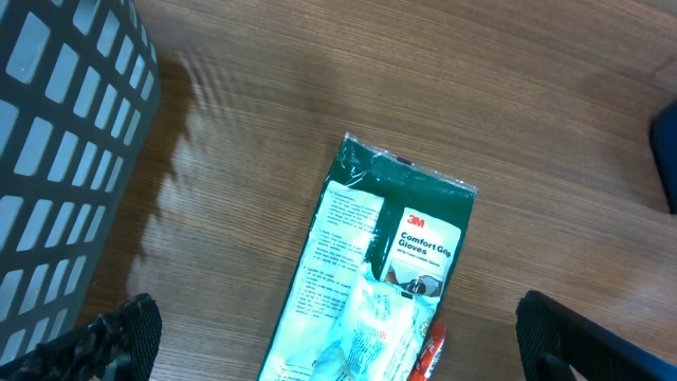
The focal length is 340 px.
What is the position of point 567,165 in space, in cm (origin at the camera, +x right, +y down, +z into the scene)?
(23.4, -2.6, 35.0)

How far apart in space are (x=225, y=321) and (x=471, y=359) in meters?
0.22

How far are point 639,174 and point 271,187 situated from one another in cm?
38.3

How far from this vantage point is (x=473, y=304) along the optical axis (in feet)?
1.04

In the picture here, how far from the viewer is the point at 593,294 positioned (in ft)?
1.10

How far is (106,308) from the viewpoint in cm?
27.7

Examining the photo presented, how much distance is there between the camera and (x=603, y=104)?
365 mm

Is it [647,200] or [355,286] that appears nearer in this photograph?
[355,286]

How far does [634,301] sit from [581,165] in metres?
0.14

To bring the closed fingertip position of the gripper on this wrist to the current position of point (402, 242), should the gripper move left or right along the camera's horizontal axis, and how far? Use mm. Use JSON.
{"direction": "right", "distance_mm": 56}

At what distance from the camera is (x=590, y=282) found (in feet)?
1.11

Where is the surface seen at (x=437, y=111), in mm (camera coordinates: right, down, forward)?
(96, -78, 337)

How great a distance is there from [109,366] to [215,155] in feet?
0.81

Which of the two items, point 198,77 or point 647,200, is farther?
point 647,200

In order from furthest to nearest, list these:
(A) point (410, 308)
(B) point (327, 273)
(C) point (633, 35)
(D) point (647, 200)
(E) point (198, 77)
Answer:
(C) point (633, 35) → (D) point (647, 200) → (E) point (198, 77) → (B) point (327, 273) → (A) point (410, 308)

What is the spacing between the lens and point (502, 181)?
33.7 cm

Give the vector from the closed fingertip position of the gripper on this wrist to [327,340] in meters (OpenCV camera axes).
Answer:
(-0.009, 0.089, 0.186)

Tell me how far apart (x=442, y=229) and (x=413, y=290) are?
0.06m

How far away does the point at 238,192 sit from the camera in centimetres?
30.2

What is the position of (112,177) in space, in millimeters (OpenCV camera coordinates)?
(-160, -10, 240)

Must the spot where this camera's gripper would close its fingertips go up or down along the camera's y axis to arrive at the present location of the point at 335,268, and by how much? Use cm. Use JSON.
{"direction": "down", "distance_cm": 3.1}

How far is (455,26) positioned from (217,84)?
245 millimetres

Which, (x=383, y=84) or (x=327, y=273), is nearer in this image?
(x=327, y=273)

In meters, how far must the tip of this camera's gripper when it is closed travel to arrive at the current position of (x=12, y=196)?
0.16

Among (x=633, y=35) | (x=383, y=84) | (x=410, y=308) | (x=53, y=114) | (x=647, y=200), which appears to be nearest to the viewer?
(x=53, y=114)

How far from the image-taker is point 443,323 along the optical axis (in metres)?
0.31

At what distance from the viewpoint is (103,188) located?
0.23m
